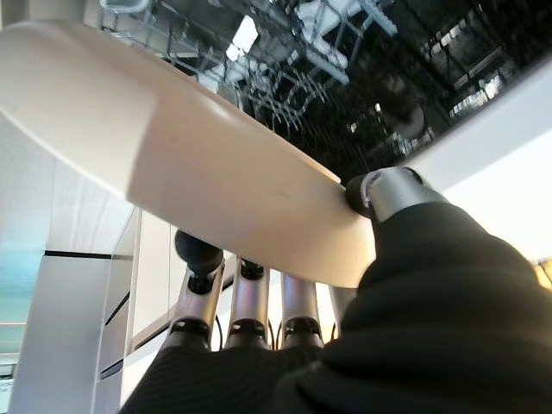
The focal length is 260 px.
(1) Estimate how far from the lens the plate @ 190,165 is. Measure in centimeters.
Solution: Looks like 8.0 cm.
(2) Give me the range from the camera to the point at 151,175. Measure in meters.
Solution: 0.078 m from the camera.
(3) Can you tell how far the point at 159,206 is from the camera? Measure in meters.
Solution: Roughly 0.080 m from the viewpoint.
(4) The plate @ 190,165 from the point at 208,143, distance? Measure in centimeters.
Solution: About 0.9 cm apart.
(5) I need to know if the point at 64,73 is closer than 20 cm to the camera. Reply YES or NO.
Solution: YES
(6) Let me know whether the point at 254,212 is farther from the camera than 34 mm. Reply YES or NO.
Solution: YES
